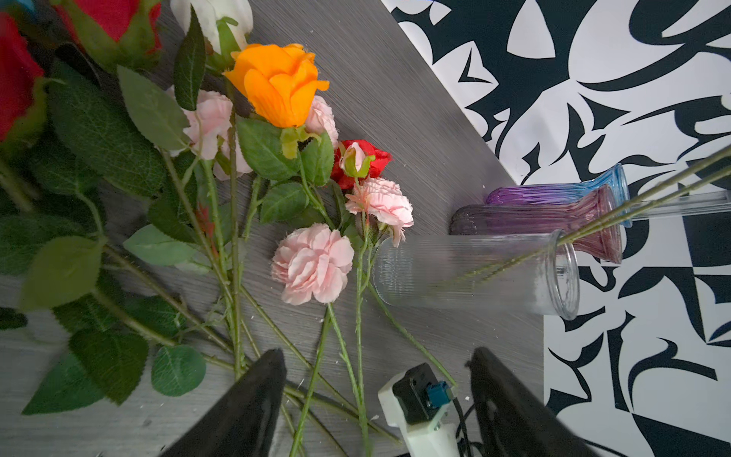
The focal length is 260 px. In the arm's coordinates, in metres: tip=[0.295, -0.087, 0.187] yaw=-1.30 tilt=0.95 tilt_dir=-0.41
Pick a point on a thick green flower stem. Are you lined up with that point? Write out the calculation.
Thick green flower stem: at (326, 321)
Where the gripper would land, going straight down: (243, 319)
Gap right in the image: about 0.087 m
Gap up in the image: about -0.011 m
Image right, in the arm's axes = (cos(yaw), sin(yaw)) = (cos(-1.30), sin(-1.30)) = (0.267, -0.964)
Image up, in the arm's axes = (-sin(yaw), cos(yaw)) = (0.964, 0.267)
Move = gap right * image right + gap up * image up = 0.087 * (0.267, -0.964) + (-0.011) * (0.964, 0.267) = (0.013, -0.087) m
Target = tip + move = (0.295, -0.087) + (0.013, -0.087) = (0.308, -0.174) m
Distance to move = sqrt(0.013^2 + (-0.087)^2) = 0.088 m
Lined up (within 0.02 m)? 0.088 >= 0.02, so no
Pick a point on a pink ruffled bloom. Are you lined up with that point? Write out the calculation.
Pink ruffled bloom: at (313, 256)
Where the gripper would land, going straight down: (243, 319)
Gap right in the image: about 0.034 m
Gap up in the image: about 0.048 m
Image right, in the arm's axes = (cos(yaw), sin(yaw)) = (cos(-1.30), sin(-1.30)) = (0.267, -0.964)
Image up, in the arm's axes = (-sin(yaw), cos(yaw)) = (0.964, 0.267)
Move = gap right * image right + gap up * image up = 0.034 * (0.267, -0.964) + 0.048 * (0.964, 0.267) = (0.055, -0.020) m
Target = tip + move = (0.295, -0.087) + (0.055, -0.020) = (0.350, -0.107) m
Distance to move = sqrt(0.055^2 + (-0.020)^2) = 0.059 m
Lined up (within 0.02 m)? 0.059 >= 0.02, so no
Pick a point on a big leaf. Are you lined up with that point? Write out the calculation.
Big leaf: at (112, 356)
Where the gripper would land, going straight down: (243, 319)
Gap right in the image: about -0.072 m
Gap up in the image: about -0.006 m
Image right, in the arm's axes = (cos(yaw), sin(yaw)) = (cos(-1.30), sin(-1.30)) = (0.267, -0.964)
Image up, in the arm's axes = (-sin(yaw), cos(yaw)) = (0.964, 0.267)
Move = gap right * image right + gap up * image up = -0.072 * (0.267, -0.964) + (-0.006) * (0.964, 0.267) = (-0.025, 0.068) m
Target = tip + move = (0.295, -0.087) + (-0.025, 0.068) = (0.270, -0.019) m
Distance to move = sqrt((-0.025)^2 + 0.068^2) = 0.072 m
Lined up (within 0.02 m)? 0.072 >= 0.02, so no
